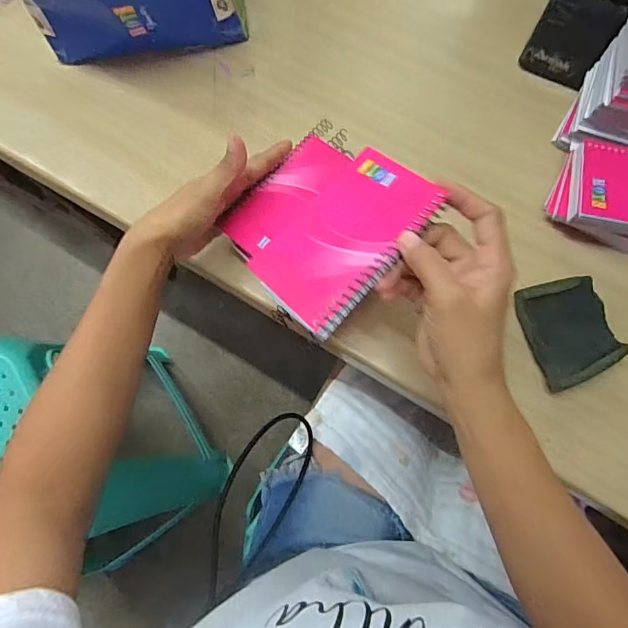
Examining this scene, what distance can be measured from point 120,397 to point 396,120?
40.2cm

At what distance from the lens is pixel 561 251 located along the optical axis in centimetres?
43.6

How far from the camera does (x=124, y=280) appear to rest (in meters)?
0.348

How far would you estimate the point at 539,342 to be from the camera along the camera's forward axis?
404 millimetres

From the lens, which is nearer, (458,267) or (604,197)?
(458,267)

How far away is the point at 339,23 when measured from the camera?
51.8 cm

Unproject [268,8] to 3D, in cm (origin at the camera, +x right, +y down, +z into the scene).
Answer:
(-5.5, -38.2, 53.1)

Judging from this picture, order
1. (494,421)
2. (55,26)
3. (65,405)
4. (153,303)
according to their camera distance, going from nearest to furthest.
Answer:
(494,421), (65,405), (153,303), (55,26)

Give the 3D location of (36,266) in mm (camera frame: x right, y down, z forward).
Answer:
(-866, -156, 1444)

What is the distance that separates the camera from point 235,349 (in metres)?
1.416

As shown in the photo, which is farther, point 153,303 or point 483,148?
point 483,148

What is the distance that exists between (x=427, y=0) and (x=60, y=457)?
2.046 feet

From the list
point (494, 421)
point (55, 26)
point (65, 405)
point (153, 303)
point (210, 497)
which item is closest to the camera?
point (494, 421)

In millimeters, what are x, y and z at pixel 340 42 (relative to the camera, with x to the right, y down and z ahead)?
(33, -328, 511)

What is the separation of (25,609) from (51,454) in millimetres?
112

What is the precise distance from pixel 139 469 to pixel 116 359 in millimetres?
1031

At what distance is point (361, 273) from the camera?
29.4cm

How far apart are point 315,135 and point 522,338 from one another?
0.275m

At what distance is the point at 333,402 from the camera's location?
0.582m

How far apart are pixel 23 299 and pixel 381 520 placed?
1.362 m

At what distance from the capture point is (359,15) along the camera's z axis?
52.2 cm

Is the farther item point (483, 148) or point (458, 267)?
point (483, 148)

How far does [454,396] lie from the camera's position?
11.19 inches
